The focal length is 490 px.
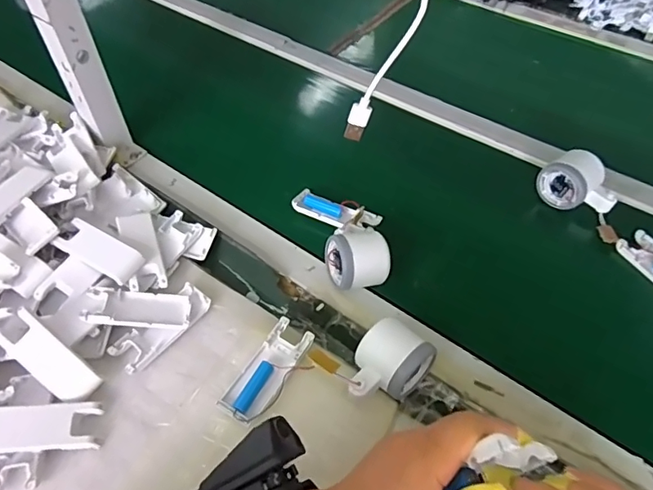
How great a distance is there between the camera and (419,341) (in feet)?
1.444

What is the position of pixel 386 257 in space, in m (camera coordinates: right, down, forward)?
(0.061, 0.013, 0.516)

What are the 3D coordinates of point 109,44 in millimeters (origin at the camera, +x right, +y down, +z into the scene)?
(-480, -441, 1066)

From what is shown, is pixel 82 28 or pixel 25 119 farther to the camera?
pixel 25 119

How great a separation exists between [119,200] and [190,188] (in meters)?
0.088

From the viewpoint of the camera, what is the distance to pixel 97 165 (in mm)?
612

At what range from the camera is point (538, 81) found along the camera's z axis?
0.812 m

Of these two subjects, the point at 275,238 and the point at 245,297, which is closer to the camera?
the point at 245,297

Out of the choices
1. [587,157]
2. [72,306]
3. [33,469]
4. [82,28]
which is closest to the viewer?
[33,469]

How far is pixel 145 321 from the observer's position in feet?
1.599

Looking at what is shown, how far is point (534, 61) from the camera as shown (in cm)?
81.5

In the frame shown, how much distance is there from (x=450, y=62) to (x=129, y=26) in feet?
2.657

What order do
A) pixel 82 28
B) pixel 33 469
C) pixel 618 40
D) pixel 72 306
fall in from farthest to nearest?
pixel 618 40 > pixel 82 28 > pixel 72 306 > pixel 33 469

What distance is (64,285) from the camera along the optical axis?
1.620 feet

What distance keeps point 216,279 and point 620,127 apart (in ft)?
2.134

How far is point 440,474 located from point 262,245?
34.6cm

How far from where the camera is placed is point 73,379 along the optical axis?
17.50 inches

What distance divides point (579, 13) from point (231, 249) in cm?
77.3

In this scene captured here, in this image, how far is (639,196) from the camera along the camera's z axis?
25.51 inches

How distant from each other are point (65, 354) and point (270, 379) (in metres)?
0.190

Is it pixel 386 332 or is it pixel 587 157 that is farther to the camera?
pixel 587 157

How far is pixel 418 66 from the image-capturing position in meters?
0.844

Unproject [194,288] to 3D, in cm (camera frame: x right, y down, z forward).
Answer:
(-14.1, 4.6, 52.1)
